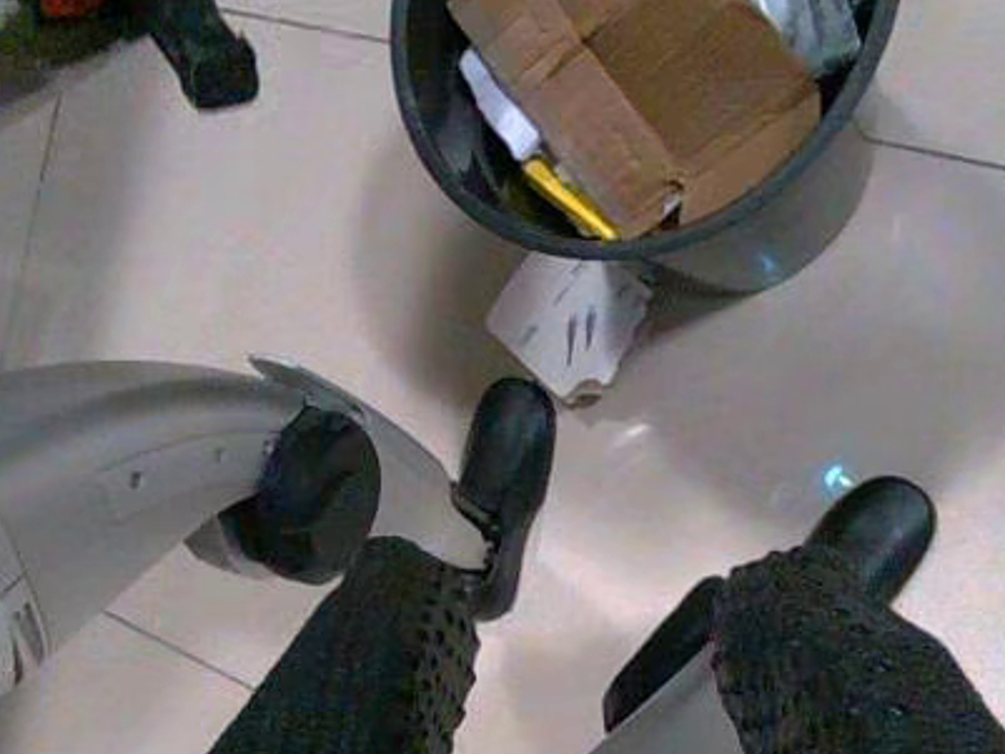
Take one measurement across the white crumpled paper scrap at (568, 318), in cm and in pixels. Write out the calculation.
Real size ≈ 9.7 cm
Endpoints: (506, 281), (627, 353)
Apparent size = √((627 - 506)² + (353 - 281)²) = 141 px
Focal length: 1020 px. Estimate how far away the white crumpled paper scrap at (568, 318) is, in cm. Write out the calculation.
Distance from the camera = focal length · real size / apparent size = 1020 · 9.7 / 141 = 70.2 cm
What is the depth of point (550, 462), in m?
0.723
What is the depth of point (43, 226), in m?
0.910
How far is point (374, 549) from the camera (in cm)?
9.8
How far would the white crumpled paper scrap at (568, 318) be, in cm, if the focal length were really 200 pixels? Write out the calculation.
Distance from the camera = focal length · real size / apparent size = 200 · 9.7 / 141 = 13.8 cm
